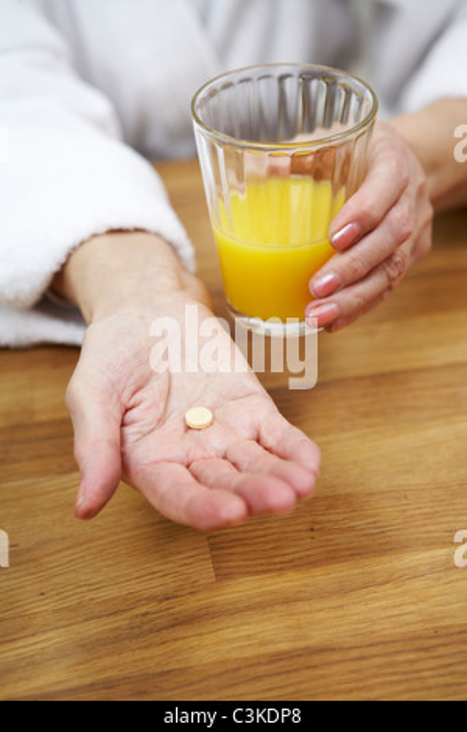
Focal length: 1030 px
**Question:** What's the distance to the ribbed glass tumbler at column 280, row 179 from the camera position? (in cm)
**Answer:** Somewhere near 43.9 cm.

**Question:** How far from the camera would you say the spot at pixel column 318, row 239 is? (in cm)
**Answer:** 45.2 cm, roughly.

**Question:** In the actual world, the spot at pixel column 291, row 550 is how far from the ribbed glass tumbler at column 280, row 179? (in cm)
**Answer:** About 15.5 cm.

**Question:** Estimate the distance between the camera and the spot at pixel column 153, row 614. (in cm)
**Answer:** Maybe 38.3 cm.

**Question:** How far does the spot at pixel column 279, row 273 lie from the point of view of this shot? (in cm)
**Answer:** Its depth is about 45.8 cm.

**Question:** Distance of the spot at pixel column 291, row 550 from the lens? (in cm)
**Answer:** It's 40.0 cm away.

